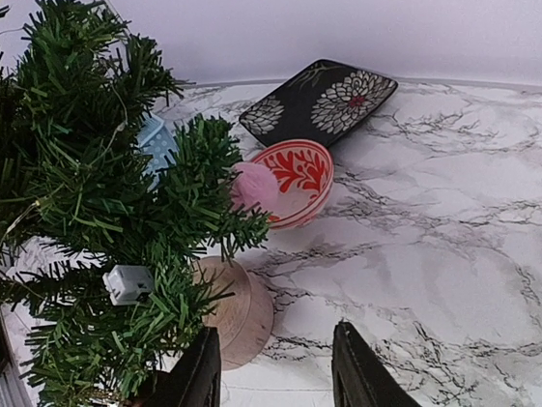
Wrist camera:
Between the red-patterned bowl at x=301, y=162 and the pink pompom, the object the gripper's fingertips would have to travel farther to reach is the red-patterned bowl.
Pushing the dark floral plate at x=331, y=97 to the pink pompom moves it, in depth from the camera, closer
